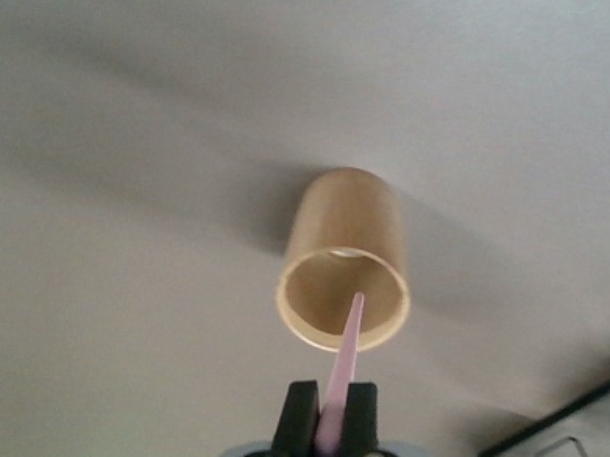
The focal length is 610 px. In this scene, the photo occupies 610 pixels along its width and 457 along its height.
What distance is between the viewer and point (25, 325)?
1.881 ft

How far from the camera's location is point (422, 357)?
0.547 metres

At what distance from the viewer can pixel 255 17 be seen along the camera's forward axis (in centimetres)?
42.3

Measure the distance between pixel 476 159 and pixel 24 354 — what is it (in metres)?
0.444

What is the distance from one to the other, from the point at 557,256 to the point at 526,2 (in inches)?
8.24

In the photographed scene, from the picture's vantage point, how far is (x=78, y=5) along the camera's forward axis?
17.06 inches

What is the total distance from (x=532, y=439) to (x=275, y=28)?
44.3cm

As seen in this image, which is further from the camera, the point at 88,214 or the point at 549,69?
the point at 88,214

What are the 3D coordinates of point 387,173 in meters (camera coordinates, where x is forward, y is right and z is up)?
(0.467, 0.065, 0.043)

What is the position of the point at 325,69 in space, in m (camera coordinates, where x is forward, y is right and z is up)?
(0.434, 0.015, 0.116)

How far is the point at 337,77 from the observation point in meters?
0.436

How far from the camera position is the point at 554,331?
51.9 cm

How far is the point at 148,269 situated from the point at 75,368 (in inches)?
5.44

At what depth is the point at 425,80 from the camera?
0.429 m

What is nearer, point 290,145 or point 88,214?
point 290,145

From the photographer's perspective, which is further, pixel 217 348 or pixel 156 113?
pixel 217 348

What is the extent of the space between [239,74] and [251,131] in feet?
0.147

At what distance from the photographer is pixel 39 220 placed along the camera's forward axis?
52.0cm

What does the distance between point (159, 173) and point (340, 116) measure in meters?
0.151

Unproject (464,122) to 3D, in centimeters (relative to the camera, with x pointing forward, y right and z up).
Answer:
(44.1, 11.9, 8.0)

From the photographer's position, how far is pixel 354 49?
1.393 feet

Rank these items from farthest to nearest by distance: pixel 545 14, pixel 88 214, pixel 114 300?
1. pixel 114 300
2. pixel 88 214
3. pixel 545 14

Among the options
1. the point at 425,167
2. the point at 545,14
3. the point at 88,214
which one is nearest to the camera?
the point at 545,14
